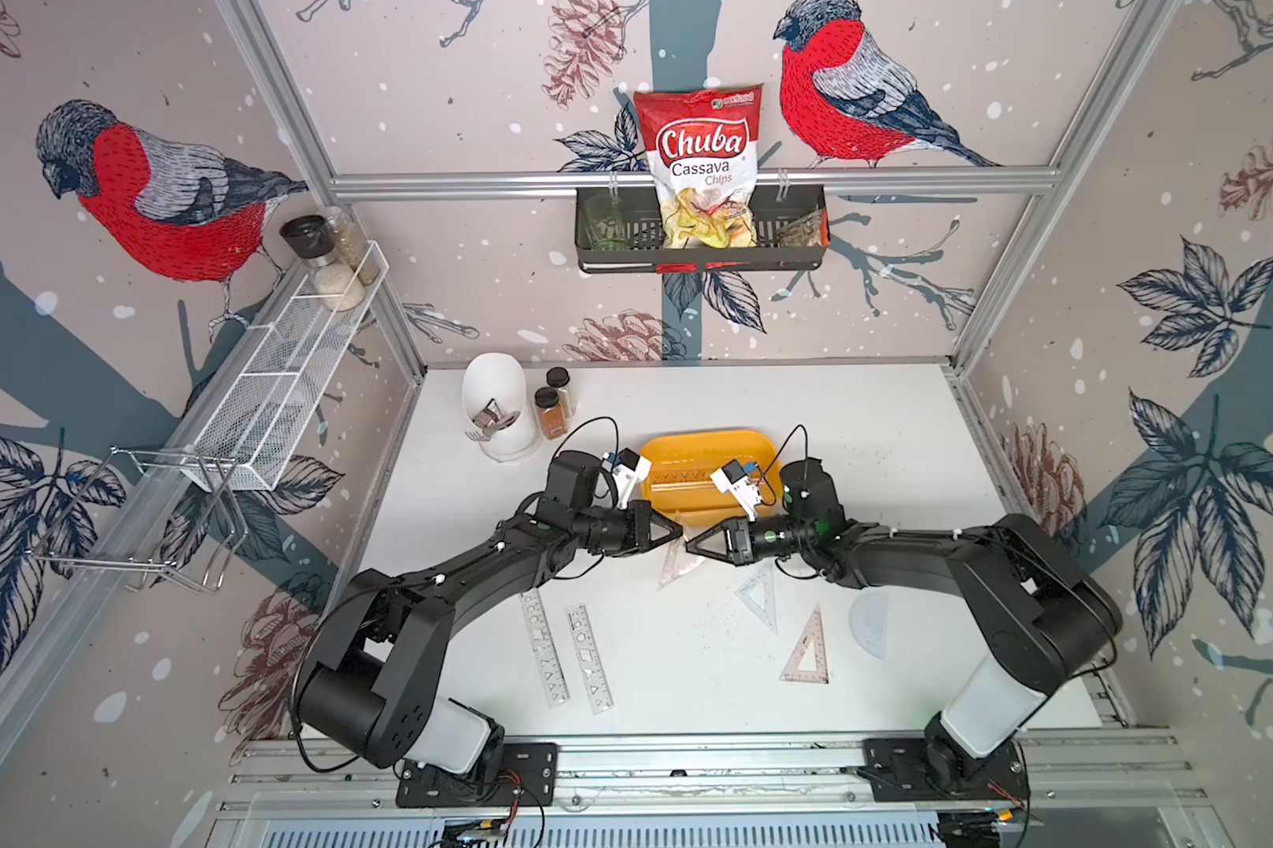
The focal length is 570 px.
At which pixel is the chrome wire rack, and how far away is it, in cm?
(177, 518), 67.8 cm
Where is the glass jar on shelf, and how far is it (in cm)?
(352, 245), 86.2 cm
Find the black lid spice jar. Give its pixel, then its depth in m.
(311, 236), 0.785 m
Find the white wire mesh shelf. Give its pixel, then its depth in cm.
(243, 440), 71.6 cm
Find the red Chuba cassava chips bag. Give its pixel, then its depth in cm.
(701, 145), 82.0 cm
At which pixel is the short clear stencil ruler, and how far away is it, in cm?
(595, 680), 82.4 cm
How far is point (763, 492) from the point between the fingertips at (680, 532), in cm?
13.4
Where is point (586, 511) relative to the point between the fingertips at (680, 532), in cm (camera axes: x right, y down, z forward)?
-12.8, -4.6, -8.3
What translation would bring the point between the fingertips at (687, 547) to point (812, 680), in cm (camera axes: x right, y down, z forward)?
18.0, 18.9, -1.2
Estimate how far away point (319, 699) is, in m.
0.441
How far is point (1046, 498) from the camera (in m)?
1.013
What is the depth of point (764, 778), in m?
0.755
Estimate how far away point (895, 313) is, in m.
1.211
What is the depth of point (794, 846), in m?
0.701
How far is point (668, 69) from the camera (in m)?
0.850
